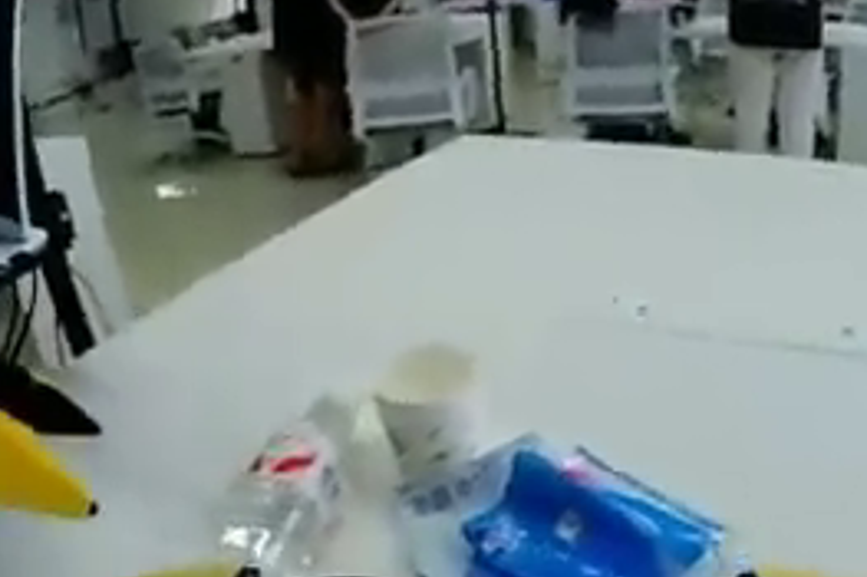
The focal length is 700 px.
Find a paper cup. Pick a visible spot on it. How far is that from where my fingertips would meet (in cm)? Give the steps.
Where the fingertips would meet: at (545, 557), depth ≈ 12.8 cm
Paper cup: at (430, 400), depth ≈ 41.7 cm
Forward = object depth - fingertip depth = 41.7 - 12.8 = 28.9 cm
Right of the fingertips ≈ -4.6 cm
Down from the fingertips ≈ 2.2 cm
Distance = sqrt(forward^2 + right^2 + down^2) = sqrt(28.9^2 + (-4.6)^2 + 2.2^2) = 29.3 cm
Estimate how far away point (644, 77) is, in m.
2.875
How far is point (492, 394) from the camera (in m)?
0.554
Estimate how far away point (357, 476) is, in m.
0.472
